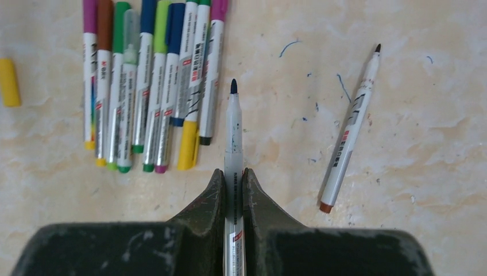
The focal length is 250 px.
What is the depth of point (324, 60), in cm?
19.7
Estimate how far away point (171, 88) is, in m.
0.20
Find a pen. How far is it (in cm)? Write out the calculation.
Pixel: (340, 160)
Edge pixels: (323, 211), (380, 44)
Size in pixels = sqrt((380 - 323)^2 + (211 - 44)^2) = 176 px
True size ≈ 13.6 cm
Depth = focal length * true size / size in pixels = 250 * 13.6 / 176 = 19.3 cm
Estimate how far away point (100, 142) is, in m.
0.21
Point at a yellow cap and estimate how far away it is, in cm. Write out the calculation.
Pixel: (190, 140)
Edge pixels: (186, 169), (193, 121)
Size in pixels = sqrt((193 - 186)^2 + (169 - 121)^2) = 49 px
True size ≈ 4.0 cm
Depth = focal length * true size / size in pixels = 250 * 4.0 / 49 = 20.4 cm
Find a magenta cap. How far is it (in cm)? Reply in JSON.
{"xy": [220, 12], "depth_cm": 19.5}
